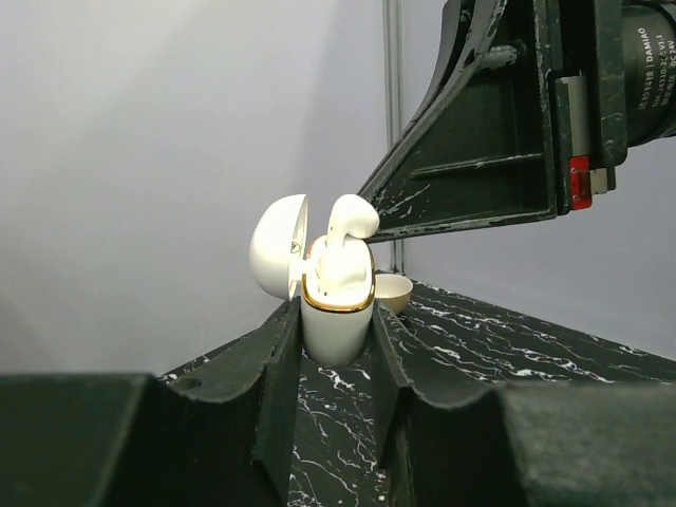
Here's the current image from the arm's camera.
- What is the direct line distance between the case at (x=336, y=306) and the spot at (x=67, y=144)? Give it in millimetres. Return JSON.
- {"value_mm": 597}
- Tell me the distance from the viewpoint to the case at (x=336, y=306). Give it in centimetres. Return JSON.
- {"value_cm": 11.8}
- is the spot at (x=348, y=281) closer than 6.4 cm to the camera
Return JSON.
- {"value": false}
